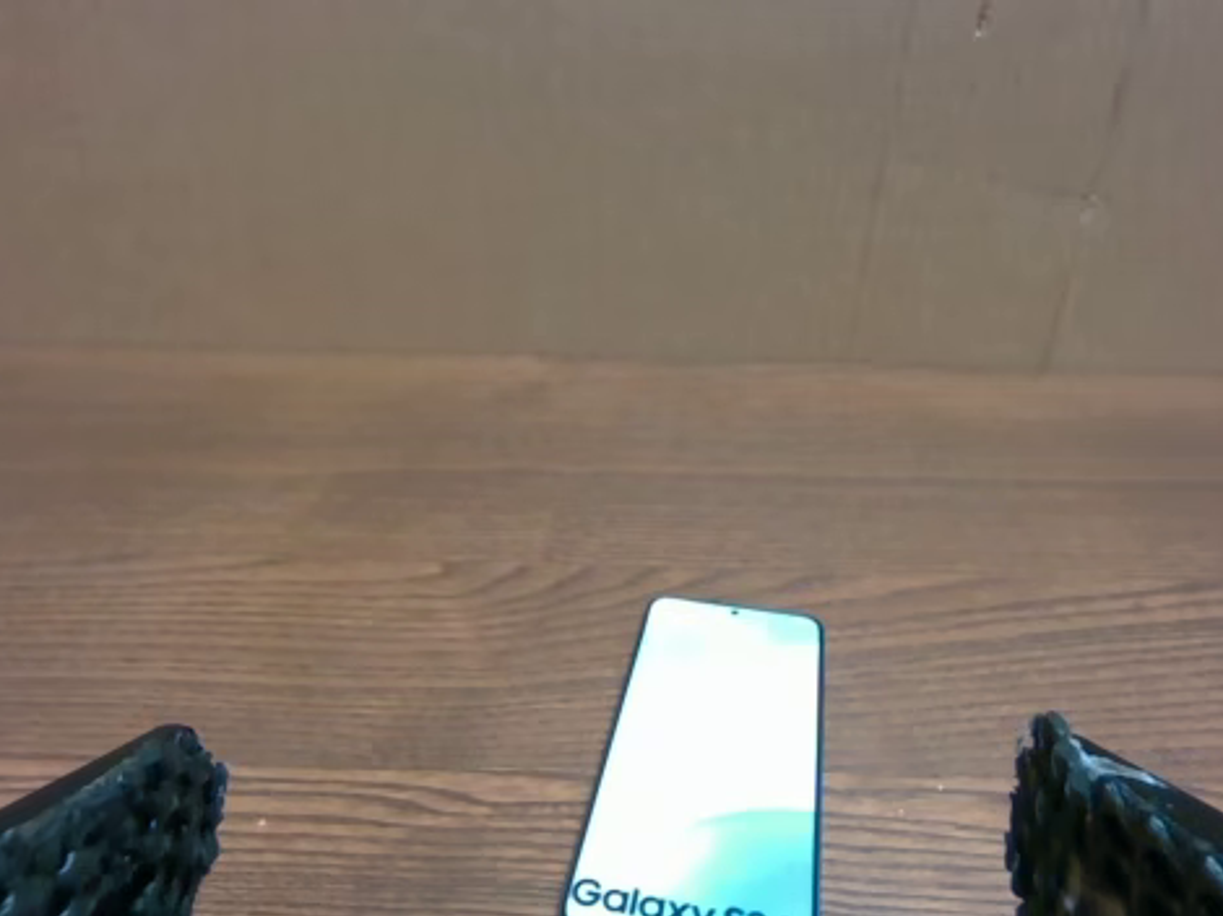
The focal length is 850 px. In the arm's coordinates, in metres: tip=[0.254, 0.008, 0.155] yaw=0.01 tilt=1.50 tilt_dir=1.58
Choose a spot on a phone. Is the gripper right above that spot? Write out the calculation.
Phone: at (693, 862)
Spot straight below the gripper: below the picture
Error right in the picture ≈ 0.029 m
Error up in the picture ≈ 0.099 m
Picture right, in the arm's axes = (cos(yaw), sin(yaw)) = (cos(0.01), sin(0.01)) = (1.000, 0.010)
Picture up, in the arm's axes = (-sin(yaw), cos(yaw)) = (-0.010, 1.000)
Move = error right × picture right + error up × picture up = 0.029 × (1.000, 0.010) + 0.099 × (-0.010, 1.000) = (0.028, 0.099) m
Target = tip + move = (0.254, 0.008) + (0.028, 0.099) = (0.282, 0.107) m
Distance to move = √(0.028² + 0.099²) = 0.103 m
Lined up (within 0.02 m)? 0.103 ≥ 0.02, so no
